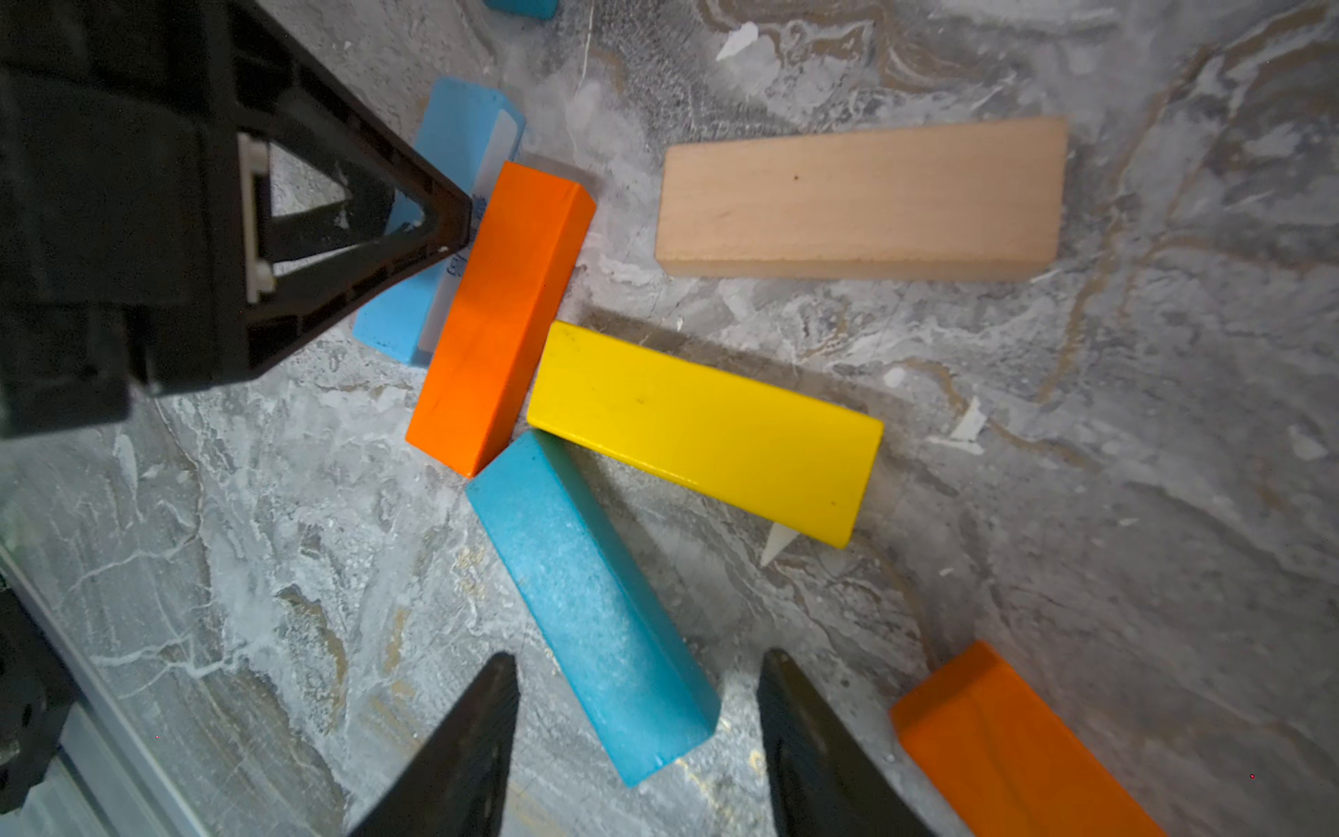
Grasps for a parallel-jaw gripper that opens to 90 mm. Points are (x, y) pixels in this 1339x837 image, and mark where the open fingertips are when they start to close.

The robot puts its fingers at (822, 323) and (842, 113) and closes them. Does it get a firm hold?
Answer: Yes

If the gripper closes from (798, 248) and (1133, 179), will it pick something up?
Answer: No

